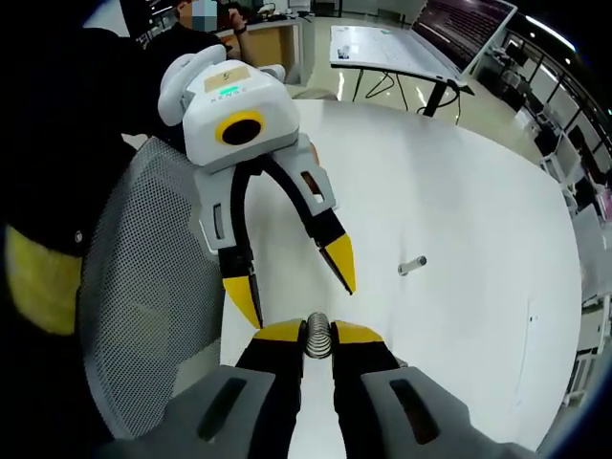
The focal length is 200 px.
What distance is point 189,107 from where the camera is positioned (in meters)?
0.07

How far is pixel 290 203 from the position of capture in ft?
0.97

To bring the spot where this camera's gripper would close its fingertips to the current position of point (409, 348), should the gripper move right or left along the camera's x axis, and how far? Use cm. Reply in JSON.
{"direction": "right", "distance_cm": 12.5}

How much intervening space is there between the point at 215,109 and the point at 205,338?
291 mm

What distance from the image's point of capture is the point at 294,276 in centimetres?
25.8

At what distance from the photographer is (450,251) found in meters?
0.27

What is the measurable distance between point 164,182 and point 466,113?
9.979 feet

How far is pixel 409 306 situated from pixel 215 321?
0.28 meters

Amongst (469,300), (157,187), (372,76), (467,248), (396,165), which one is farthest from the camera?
(372,76)

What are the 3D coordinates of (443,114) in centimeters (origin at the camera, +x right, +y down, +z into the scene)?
(144.6, -133.8, 163.7)

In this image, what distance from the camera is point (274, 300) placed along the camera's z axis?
0.25 m

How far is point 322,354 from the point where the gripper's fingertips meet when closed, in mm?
28

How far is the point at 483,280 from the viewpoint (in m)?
0.25

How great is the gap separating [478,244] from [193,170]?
45.9cm

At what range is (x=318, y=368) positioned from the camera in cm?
21.5

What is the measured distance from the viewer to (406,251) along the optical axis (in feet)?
0.88

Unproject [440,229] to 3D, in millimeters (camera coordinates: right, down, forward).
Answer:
(201, -6, 279)

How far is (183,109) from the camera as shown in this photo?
0.295 ft

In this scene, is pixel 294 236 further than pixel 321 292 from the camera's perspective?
Yes

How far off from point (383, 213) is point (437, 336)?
0.660 ft

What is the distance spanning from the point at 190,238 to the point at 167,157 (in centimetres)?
11.1

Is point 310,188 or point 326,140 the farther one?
point 326,140

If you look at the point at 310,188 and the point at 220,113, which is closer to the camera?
the point at 220,113

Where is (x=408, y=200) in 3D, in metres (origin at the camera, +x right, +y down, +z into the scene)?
(0.152, -0.053, 0.298)

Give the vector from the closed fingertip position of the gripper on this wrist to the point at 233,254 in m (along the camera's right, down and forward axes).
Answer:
(-0.063, -0.046, 0.014)

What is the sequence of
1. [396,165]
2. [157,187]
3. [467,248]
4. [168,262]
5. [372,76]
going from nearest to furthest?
[157,187] → [168,262] → [467,248] → [396,165] → [372,76]

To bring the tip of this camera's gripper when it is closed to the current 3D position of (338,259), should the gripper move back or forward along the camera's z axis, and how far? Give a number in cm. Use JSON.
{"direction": "forward", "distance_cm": 2.5}
